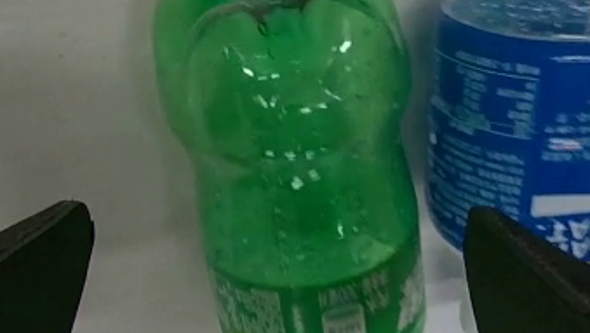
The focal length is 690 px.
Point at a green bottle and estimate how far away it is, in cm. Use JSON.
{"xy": [301, 190], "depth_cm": 16.2}
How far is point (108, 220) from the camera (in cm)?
20.7
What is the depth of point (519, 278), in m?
0.112
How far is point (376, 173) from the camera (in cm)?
16.8
